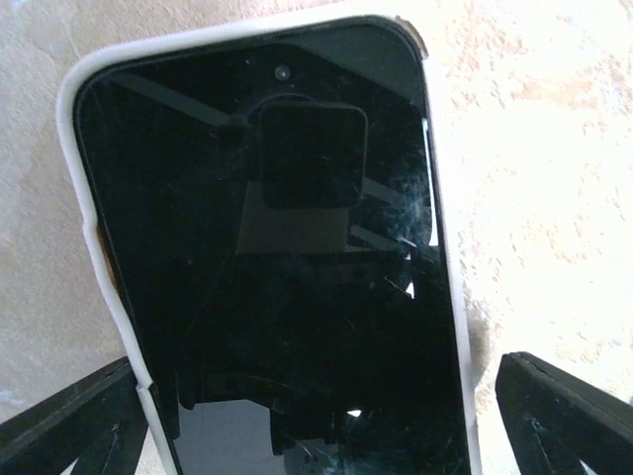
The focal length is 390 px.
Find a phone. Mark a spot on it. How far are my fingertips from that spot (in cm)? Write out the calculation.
Where the fingertips would meet: at (323, 375), depth ≈ 9.5 cm
Phone: at (251, 158), depth ≈ 8.4 cm
Forward = object depth − fingertip depth = 8.4 − 9.5 = -1.1 cm
Right of the fingertips ≈ -1.6 cm
Down from the fingertips ≈ -5.1 cm
Straight-line distance = √(forward² + right² + down²) = √((-1.1)² + (-1.6)² + (-5.1)²) = 5.5 cm
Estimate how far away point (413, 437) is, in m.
0.102
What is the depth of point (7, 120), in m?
0.083
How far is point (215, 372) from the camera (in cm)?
9.3
